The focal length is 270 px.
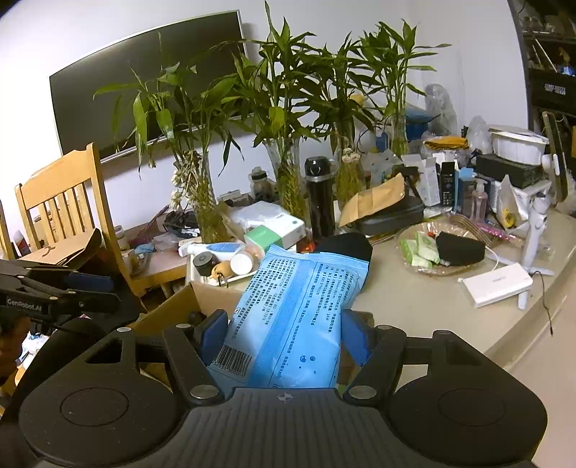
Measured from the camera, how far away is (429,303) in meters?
0.478

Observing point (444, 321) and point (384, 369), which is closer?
point (384, 369)

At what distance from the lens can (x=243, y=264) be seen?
2.093 feet

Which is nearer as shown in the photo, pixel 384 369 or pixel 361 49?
pixel 384 369

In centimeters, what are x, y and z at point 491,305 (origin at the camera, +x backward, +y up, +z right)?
(-42.0, -11.2, 41.7)

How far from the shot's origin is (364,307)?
0.508 metres

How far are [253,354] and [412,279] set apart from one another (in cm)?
52.3

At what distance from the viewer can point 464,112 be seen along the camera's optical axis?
1169mm

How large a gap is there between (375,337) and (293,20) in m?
1.476

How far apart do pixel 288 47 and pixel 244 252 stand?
0.544 m

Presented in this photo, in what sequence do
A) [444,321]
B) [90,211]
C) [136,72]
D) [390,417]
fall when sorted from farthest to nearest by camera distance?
[136,72] > [90,211] > [444,321] > [390,417]

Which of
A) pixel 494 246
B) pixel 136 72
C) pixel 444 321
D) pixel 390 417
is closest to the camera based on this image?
pixel 390 417

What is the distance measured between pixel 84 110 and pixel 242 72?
84.0 cm

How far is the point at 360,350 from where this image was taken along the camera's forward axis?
97 mm

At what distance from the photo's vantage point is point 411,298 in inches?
19.63

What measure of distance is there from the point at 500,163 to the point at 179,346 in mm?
975

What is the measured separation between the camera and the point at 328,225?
27.88 inches

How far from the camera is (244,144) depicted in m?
1.215

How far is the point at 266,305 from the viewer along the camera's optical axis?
0.138 metres

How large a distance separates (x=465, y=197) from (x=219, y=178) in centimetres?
105.8

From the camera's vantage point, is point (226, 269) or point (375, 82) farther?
point (375, 82)

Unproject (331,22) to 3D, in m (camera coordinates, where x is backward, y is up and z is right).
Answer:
(-1.023, 1.197, 0.245)

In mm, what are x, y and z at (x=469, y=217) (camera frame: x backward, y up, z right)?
(-711, 105, 588)
